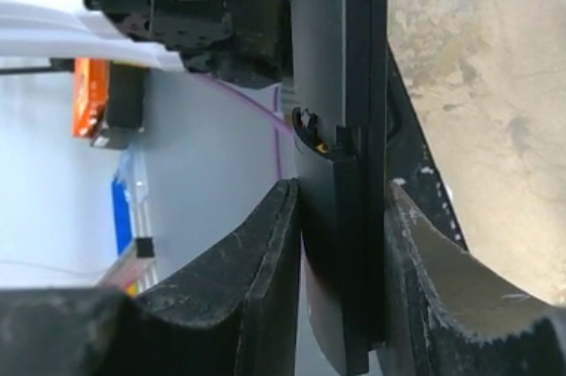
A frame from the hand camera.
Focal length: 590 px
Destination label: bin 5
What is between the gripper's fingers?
A long black plastic part
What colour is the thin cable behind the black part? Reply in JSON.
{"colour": "purple"}
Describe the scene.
A gripper with two dark, worn fingers is closed around a long black plastic part. A pale, stained surface is on the right, and a grey surface with an orange and black object and a blue item is on the left.
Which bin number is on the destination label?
Bin 5
